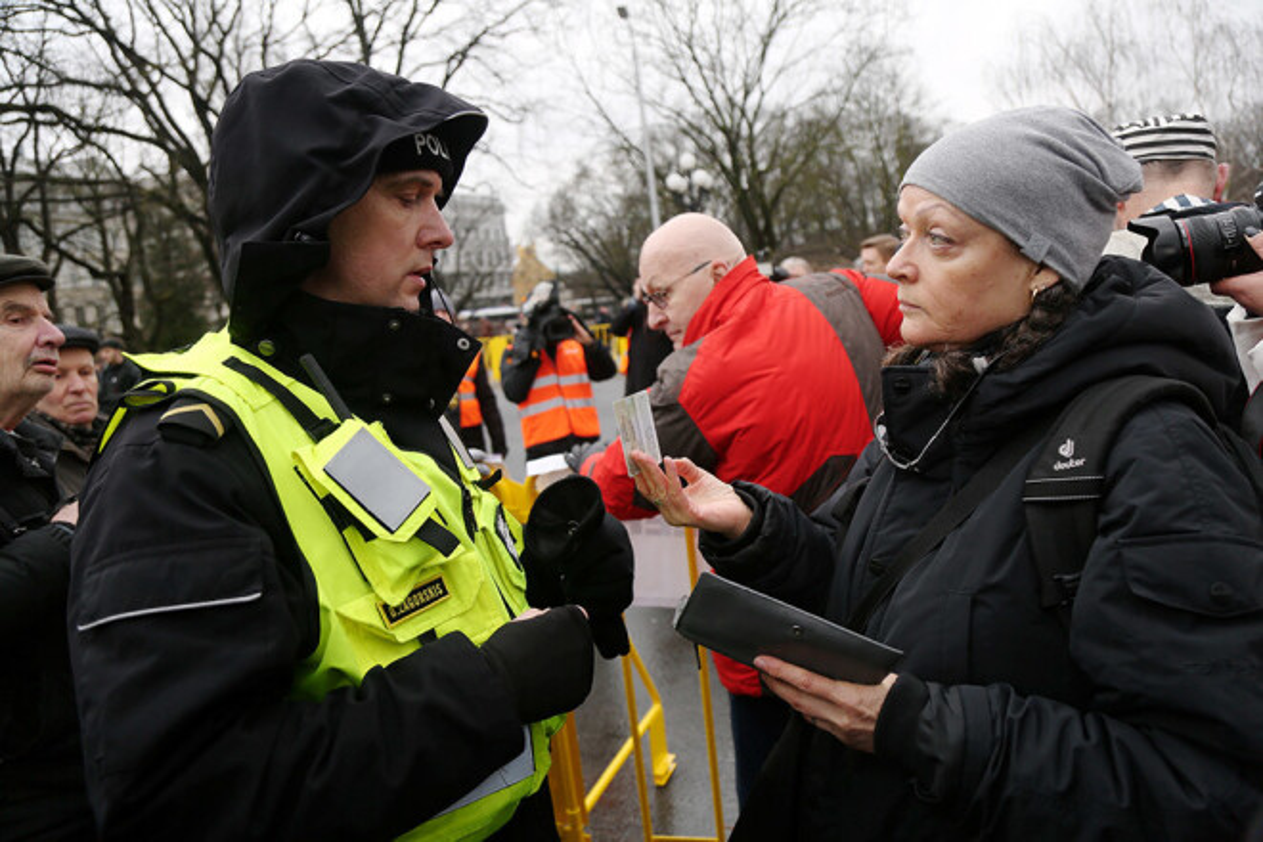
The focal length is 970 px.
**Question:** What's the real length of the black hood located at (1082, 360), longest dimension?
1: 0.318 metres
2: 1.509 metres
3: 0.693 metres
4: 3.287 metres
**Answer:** 1

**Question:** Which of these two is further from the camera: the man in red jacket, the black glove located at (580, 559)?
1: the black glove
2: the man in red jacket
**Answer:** 2

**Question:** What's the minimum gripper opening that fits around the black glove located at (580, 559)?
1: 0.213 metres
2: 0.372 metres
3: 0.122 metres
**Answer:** 3

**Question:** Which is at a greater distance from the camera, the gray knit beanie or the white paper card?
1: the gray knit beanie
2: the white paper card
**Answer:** 2

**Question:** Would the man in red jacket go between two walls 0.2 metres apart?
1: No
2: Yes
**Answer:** 1

